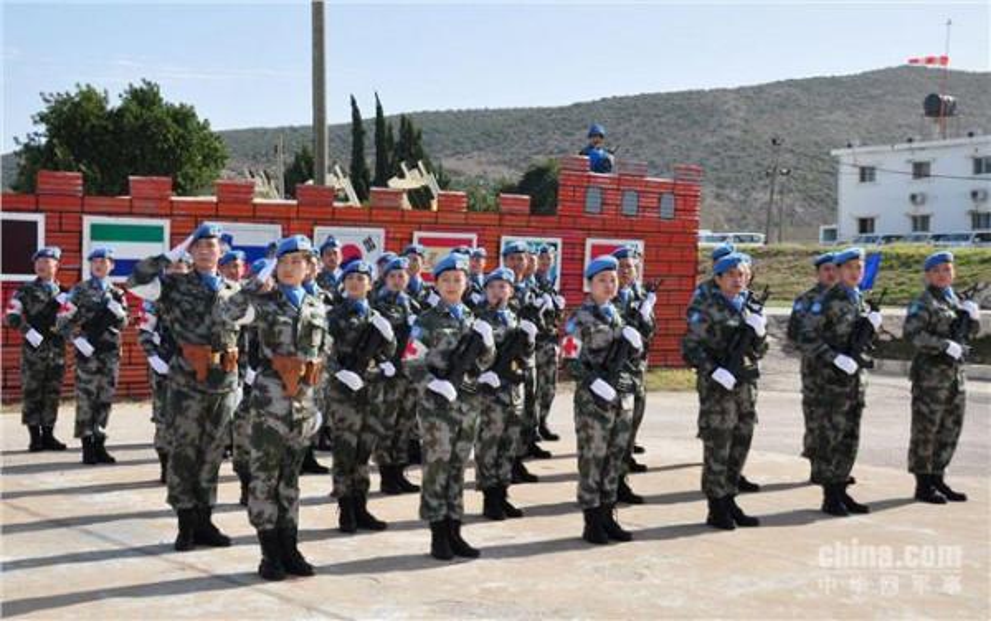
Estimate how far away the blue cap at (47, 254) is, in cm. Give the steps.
Endpoints: (32, 255), (61, 255)
Physical size ≈ 27.5 cm
Size in pixels = 61 − 32 = 29 px
Focal length ≈ 1140 px
Distance = focal length × physical size / size in pixels = 1140 × 27.5 / 29 = 1081.0 cm
